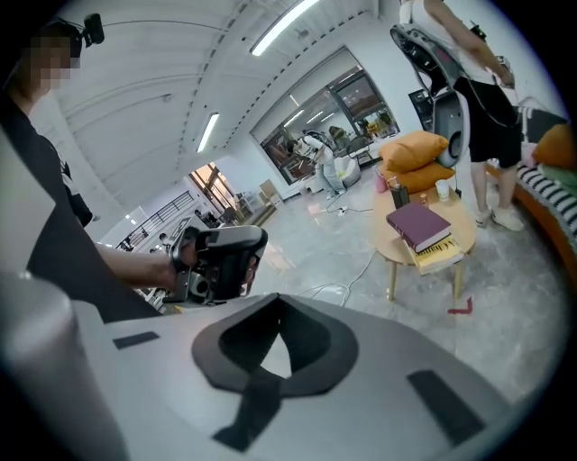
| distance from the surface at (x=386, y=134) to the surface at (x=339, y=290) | 11.4 ft. |
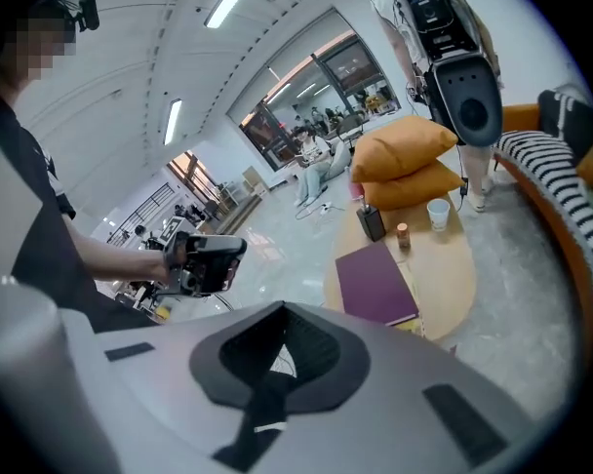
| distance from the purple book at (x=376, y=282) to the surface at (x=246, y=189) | 15.6 ft. |
